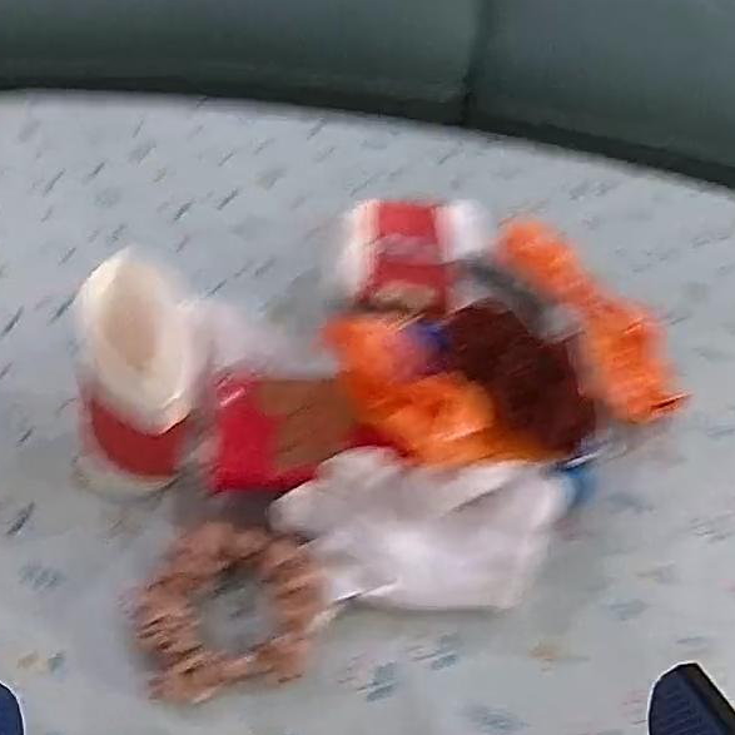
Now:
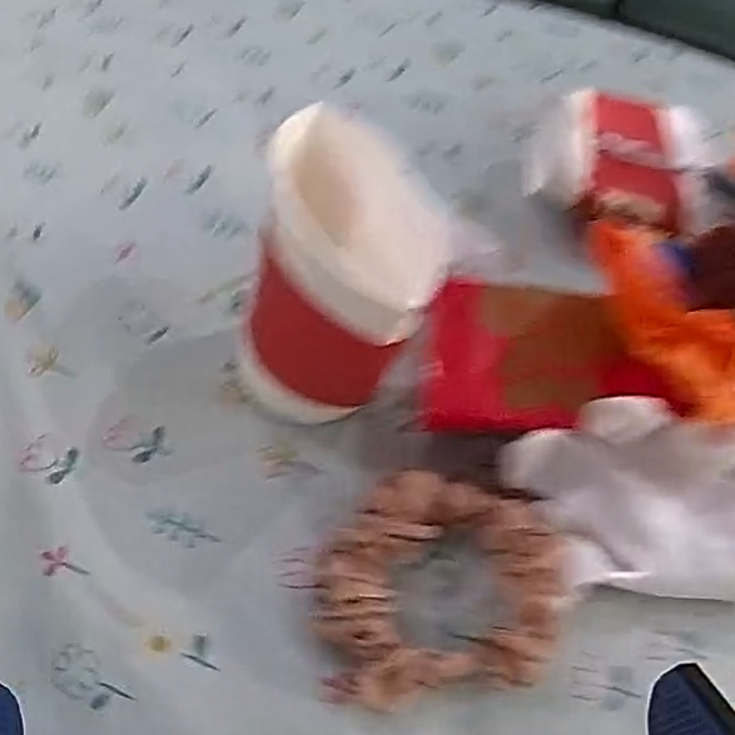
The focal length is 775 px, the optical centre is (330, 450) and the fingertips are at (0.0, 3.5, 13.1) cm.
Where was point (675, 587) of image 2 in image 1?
[422, 599]
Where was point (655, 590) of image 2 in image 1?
[406, 602]
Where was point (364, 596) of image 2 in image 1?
[166, 617]
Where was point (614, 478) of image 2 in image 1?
[358, 517]
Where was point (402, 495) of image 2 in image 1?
[197, 542]
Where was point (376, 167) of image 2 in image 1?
[163, 300]
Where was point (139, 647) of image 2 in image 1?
[13, 666]
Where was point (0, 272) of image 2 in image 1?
out of view
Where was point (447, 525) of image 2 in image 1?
[235, 562]
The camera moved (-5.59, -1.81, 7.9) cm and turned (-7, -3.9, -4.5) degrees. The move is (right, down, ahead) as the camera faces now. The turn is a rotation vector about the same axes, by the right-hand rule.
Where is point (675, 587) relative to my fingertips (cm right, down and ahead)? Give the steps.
Same point in image 1: (422, 599)
Lens distortion: too large to triangulate
Depth by eye: about 23.3 cm
Right of the camera: about 11.3 cm
Down from the camera: about 4.5 cm
Offset = (right, down, depth) - fingertips = (11.3, 4.5, 23.3) - (0.0, 3.5, 13.1) = (11.3, 1.0, 10.2) cm
Between the fingers? no
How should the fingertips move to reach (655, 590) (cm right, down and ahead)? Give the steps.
Same point in image 1: (406, 602)
Lens distortion: too large to triangulate
Depth by eye: about 23.4 cm
Right of the camera: about 10.6 cm
Down from the camera: about 4.5 cm
Offset = (right, down, depth) - fingertips = (10.6, 4.5, 23.4) - (0.0, 3.5, 13.1) = (10.6, 1.0, 10.3) cm
Between the fingers? no
